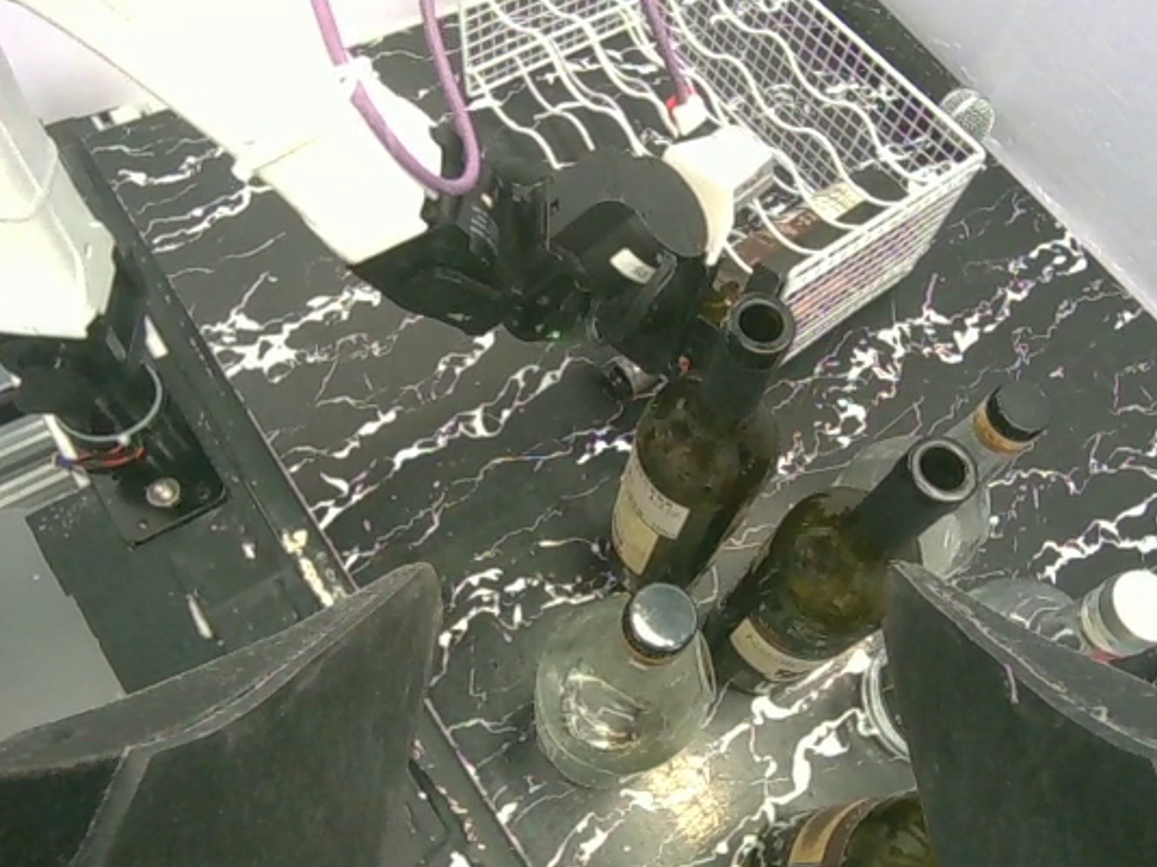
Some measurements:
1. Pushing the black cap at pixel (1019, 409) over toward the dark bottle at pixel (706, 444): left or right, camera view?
left
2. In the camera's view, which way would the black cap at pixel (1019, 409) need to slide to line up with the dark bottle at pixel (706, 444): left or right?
left
